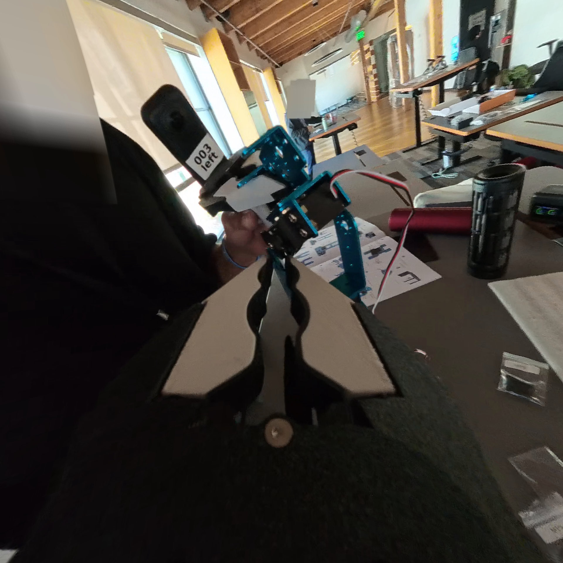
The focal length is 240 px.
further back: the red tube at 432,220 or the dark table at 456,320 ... The red tube
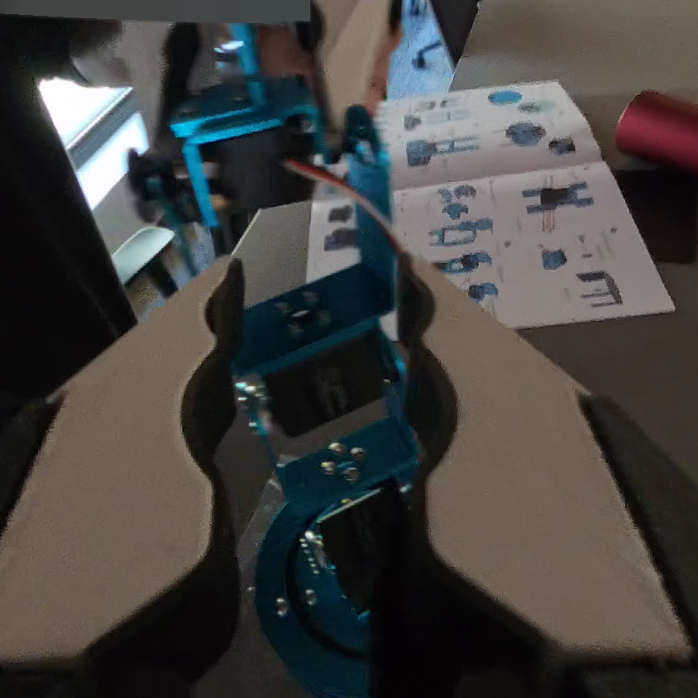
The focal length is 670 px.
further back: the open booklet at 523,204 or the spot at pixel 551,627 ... The open booklet at 523,204
